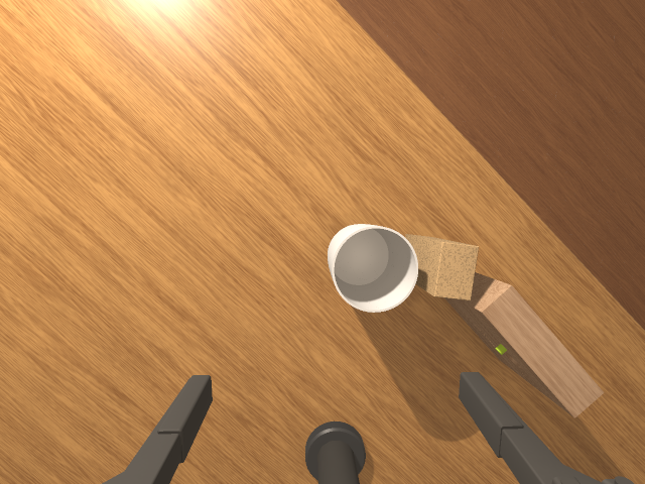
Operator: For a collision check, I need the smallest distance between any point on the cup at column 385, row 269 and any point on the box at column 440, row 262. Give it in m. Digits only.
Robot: 0.016
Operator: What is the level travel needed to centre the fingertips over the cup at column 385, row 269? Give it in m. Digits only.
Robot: 0.064
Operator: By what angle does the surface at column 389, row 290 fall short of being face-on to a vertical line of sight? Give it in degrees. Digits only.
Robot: 90
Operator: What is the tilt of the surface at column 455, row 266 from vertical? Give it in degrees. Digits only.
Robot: 90
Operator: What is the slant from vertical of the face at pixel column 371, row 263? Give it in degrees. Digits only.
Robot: 90
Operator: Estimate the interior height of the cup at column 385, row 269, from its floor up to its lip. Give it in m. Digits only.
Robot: 0.129
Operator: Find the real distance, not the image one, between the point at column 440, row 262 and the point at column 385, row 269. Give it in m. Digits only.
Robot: 0.147
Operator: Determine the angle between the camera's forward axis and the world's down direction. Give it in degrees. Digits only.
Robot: 5
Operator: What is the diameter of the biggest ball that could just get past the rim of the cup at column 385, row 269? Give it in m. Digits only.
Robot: 0.091
